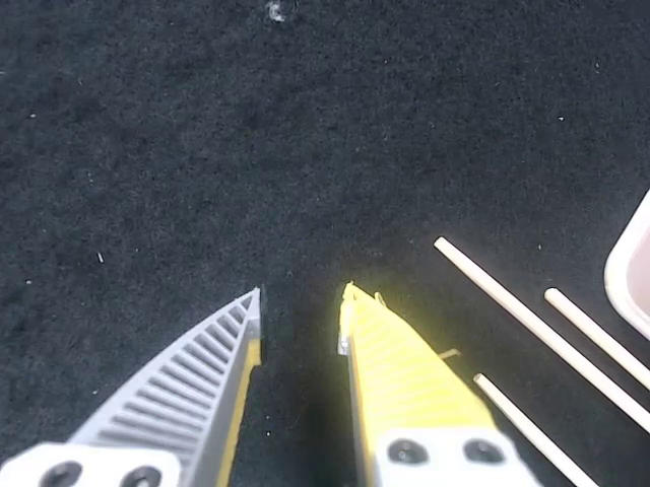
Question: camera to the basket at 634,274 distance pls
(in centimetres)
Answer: 18.4

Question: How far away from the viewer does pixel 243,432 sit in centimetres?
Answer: 15.2

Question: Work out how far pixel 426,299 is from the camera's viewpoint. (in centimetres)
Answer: 17.2

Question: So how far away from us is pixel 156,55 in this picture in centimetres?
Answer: 17.8

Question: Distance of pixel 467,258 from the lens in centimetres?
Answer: 17.6

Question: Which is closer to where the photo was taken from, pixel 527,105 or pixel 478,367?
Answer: pixel 478,367

